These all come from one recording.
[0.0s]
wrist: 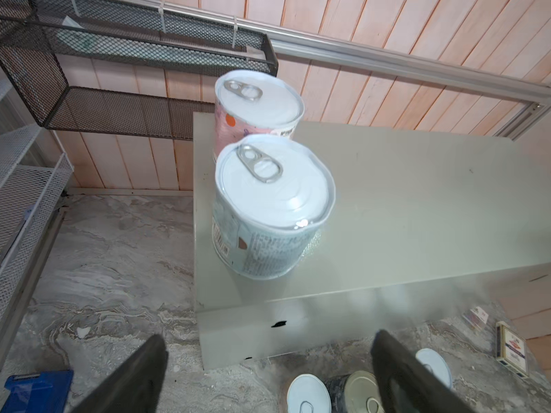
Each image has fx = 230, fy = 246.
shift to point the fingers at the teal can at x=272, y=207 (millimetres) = right 3 and up 32
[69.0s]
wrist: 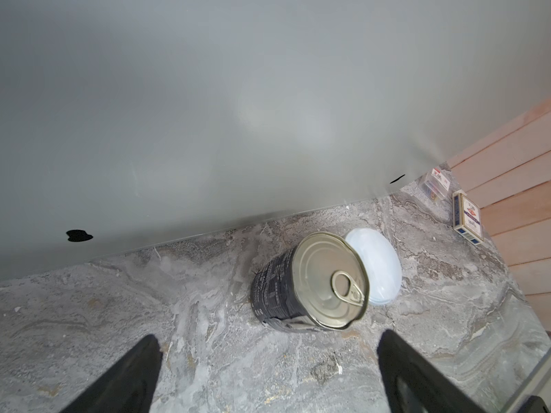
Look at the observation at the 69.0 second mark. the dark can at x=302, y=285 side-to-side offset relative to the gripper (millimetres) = right 27
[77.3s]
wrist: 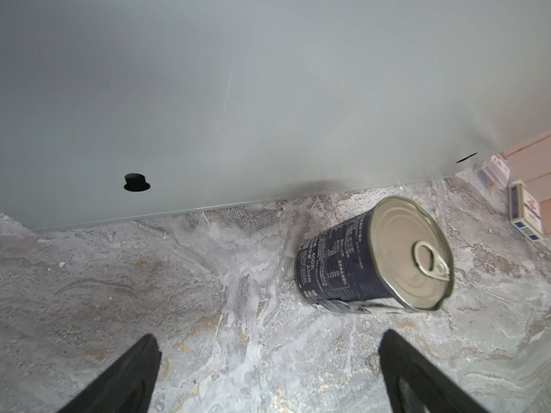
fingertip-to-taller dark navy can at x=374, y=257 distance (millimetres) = 86
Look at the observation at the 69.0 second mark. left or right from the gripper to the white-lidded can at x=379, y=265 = right
